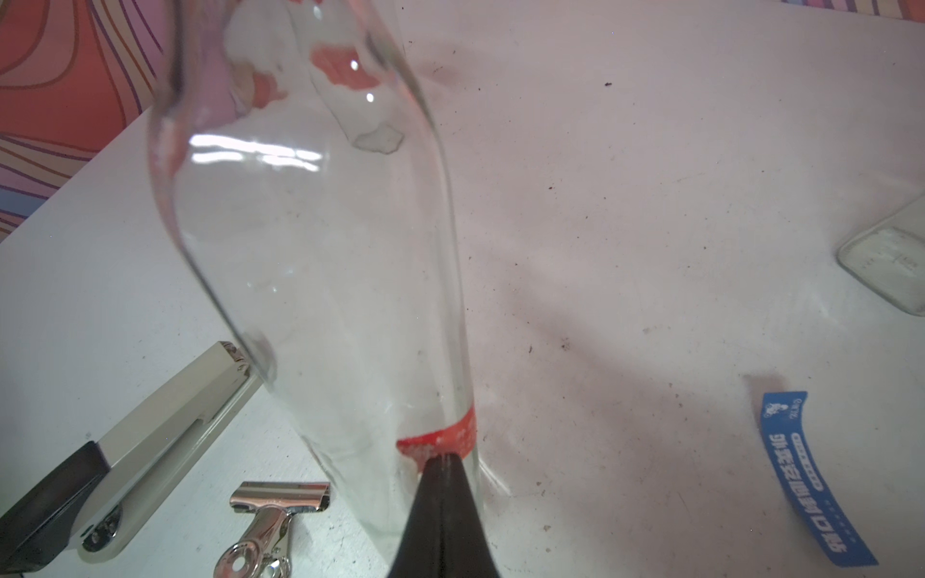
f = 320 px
how far ahead of the gripper tips is the blue label along its axis
(in centimeters) Leave out the unit. 4.8
Tell me the up/down offset of the blue label relative to the end effector's line of sight in the wrist image. (in centimeters) Leave out the unit. Positive means down. 7.6
The blue label sits on which side of the fingers, left or right? right
